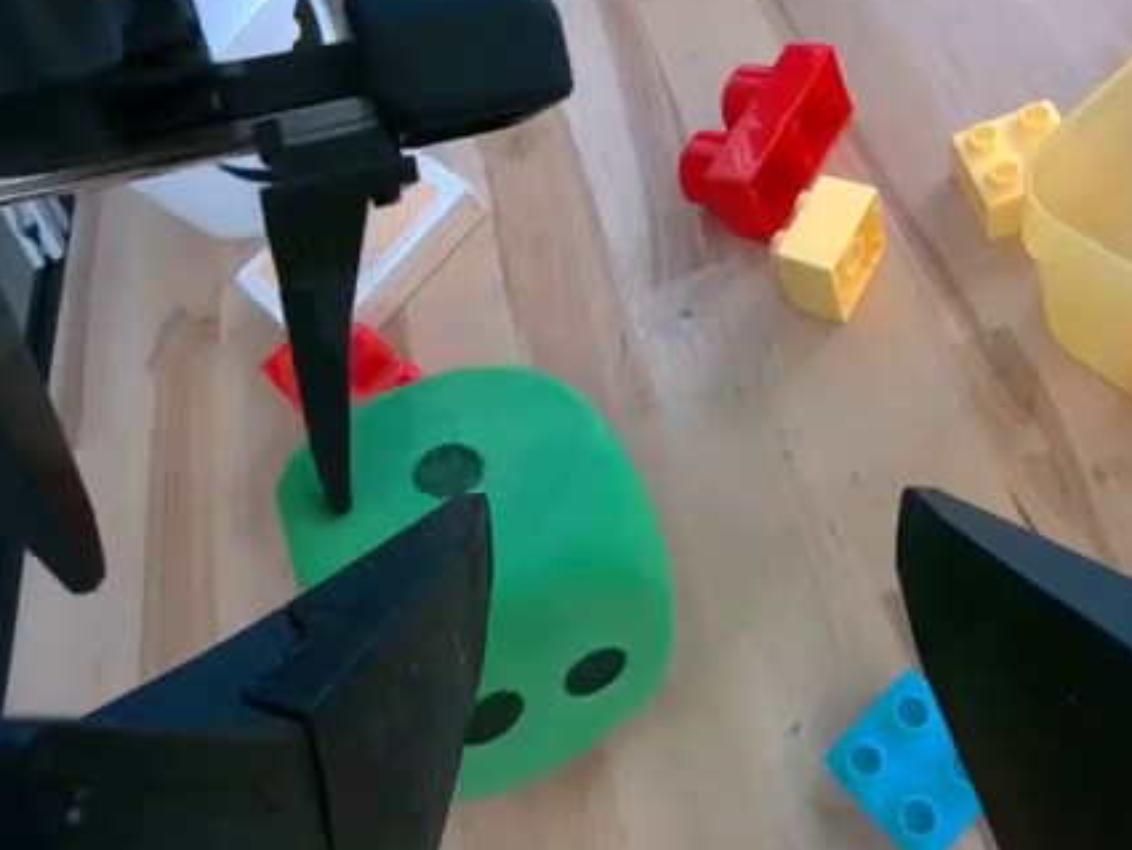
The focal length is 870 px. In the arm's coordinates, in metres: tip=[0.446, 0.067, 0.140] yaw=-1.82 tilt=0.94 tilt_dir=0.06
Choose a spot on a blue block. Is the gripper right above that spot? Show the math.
Blue block: at (896, 768)
Where the gripper would land: (871, 709)
Gap right in the image ≈ 0.003 m
Gap up in the image ≈ -0.014 m
Image right, in the arm's axes = (cos(yaw), sin(yaw)) = (cos(-1.82), sin(-1.82)) = (-0.247, -0.969)
Image up, in the arm's axes = (-sin(yaw), cos(yaw)) = (0.969, -0.247)
Move = gap right × image right + gap up × image up = 0.003 × (-0.247, -0.969) + (-0.014) × (0.969, -0.247) = (-0.014, 0.001) m
New position = tip + move = (0.446, 0.067) + (-0.014, 0.001) = (0.432, 0.068) m
Distance to move = √((-0.014)² + 0.001²) = 0.014 m
Lined up (within 0.02 m)? 0.014 < 0.02, so yes
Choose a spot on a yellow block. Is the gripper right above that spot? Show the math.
Yellow block: at (832, 246)
Where the gripper would land: (871, 709)
Gap right in the image ≈ 0.007 m, ignoring height (the point only appears left of the landing spot because of the viewpoint)
Gap up in the image ≈ 0.130 m
Image right, in the arm's axes = (cos(yaw), sin(yaw)) = (cos(-1.82), sin(-1.82)) = (-0.247, -0.969)
Image up, in the arm's axes = (-sin(yaw), cos(yaw)) = (0.969, -0.247)
Move = gap right × image right + gap up × image up = 0.007 × (-0.247, -0.969) + 0.130 × (0.969, -0.247) = (0.124, -0.039) m
New position = tip + move = (0.446, 0.067) + (0.124, -0.039) = (0.570, 0.028) m
Distance to move = √(0.124² + (-0.039)²) = 0.130 m
Lined up (within 0.02 m)? 0.130 ≥ 0.02, so no
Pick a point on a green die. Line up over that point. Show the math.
Green die: at (488, 427)
Where the gripper would land: (871, 709)
Gap right in the image ≈ -0.074 m
Gap up in the image ≈ 0.060 m
Image right, in the arm's axes = (cos(yaw), sin(yaw)) = (cos(-1.82), sin(-1.82)) = (-0.247, -0.969)
Image up, in the arm's axes = (-sin(yaw), cos(yaw)) = (0.969, -0.247)
Move = gap right × image right + gap up × image up = -0.074 × (-0.247, -0.969) + 0.060 × (0.969, -0.247) = (0.076, 0.057) m
New position = tip + move = (0.446, 0.067) + (0.076, 0.057) = (0.522, 0.124) m
Distance to move = √(0.076² + 0.057²) = 0.095 m
Already lined up (within 0.02 m)? 0.095 ≥ 0.02, so no
